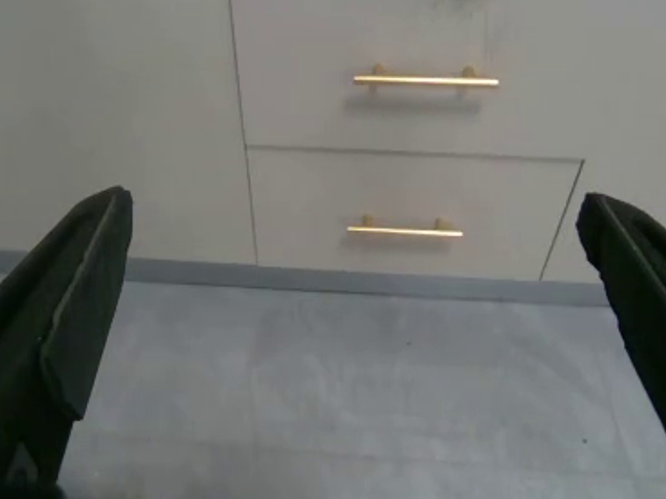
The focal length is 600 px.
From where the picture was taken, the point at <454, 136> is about 25.8 inches away.
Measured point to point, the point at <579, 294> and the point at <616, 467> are 10.3 inches apart.
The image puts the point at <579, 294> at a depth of 35.3 inches.
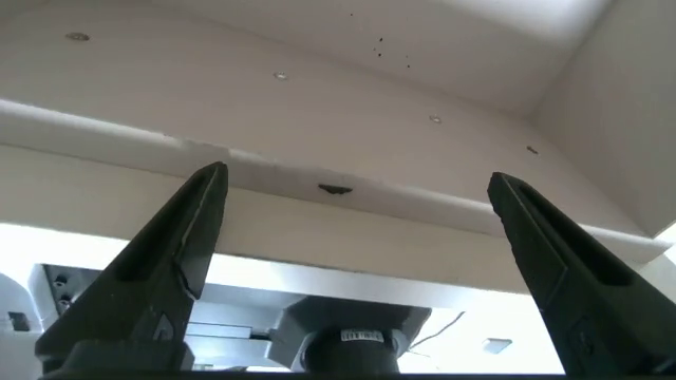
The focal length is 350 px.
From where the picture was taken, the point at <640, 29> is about 8.3 inches away.
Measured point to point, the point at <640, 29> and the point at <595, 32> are 1.5 inches apart.
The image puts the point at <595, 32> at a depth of 9.7 inches.
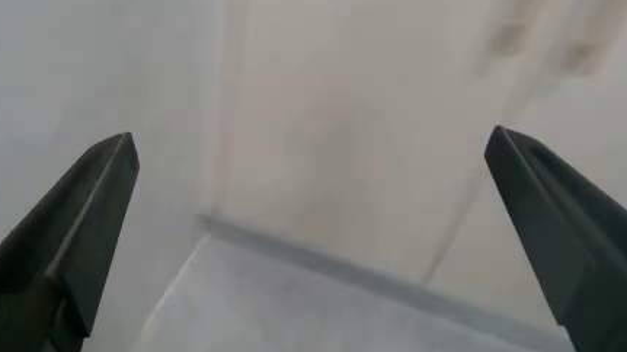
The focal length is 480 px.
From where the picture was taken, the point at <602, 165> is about 25.4 inches away.
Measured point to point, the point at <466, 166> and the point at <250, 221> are 15.9 inches apart.
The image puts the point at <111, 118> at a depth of 20.3 inches.
